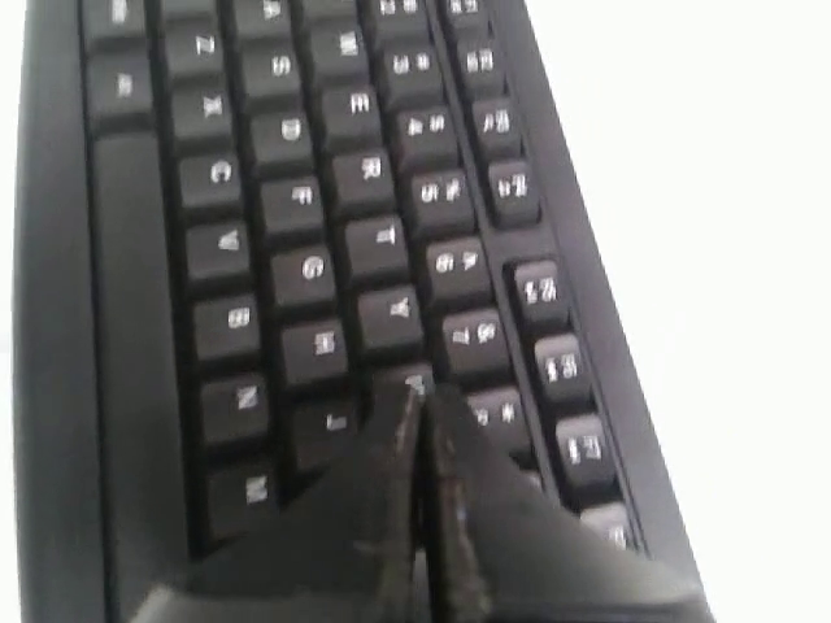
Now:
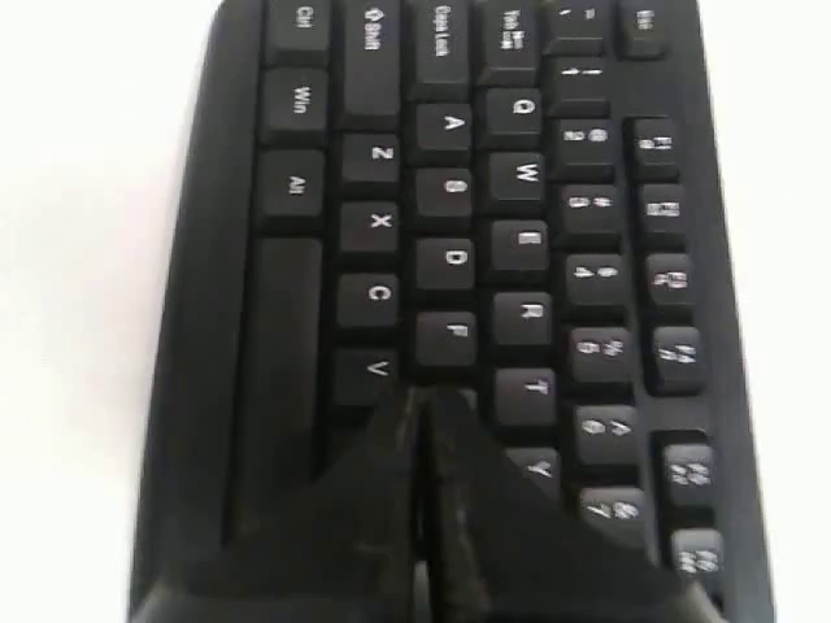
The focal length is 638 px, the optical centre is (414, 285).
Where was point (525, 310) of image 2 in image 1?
[362, 167]
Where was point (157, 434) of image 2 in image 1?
[18, 332]
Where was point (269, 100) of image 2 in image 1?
[89, 13]
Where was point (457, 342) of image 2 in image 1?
[301, 203]
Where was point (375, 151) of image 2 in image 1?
[199, 43]
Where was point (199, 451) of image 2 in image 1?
[60, 340]
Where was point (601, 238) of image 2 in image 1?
[427, 94]
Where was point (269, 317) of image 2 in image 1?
[113, 207]
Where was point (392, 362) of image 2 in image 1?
[240, 231]
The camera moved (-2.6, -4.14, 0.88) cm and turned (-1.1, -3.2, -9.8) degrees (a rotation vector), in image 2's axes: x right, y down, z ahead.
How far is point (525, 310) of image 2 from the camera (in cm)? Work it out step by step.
In image 1: (362, 167)
Lens distortion: small
Corrected for the turn = (362, 167) rotated by (1.1, 3.2, 9.8) degrees = (419, 150)
Disparity in y = 150 - 310 = -160 px
Pixels from centre = 150 - 285 = -135 px
Depth = (focal length * move down - pixels from centre * move ahead) / disparity = (638 * (-4.14) - (-135) * 0.88) / (-160) = (-2641.32 - (-118.8)) / (-160) = -2522.52 / (-160) = 15.8 cm
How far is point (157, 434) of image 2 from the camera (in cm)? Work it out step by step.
In image 1: (18, 332)
Lens distortion: small
Corrected for the turn = (18, 332) rotated by (1.1, 3.2, 9.8) degrees = (65, 256)
Disparity in y = 256 - 434 = -178 px
Pixels from centre = 256 - 285 = -29 px
Depth = (focal length * move down - pixels from centre * move ahead) / disparity = (638 * (-4.14) - (-29) * 0.88) / (-178) = (-2641.32 - (-25.52)) / (-178) = -2615.8 / (-178) = 14.7 cm
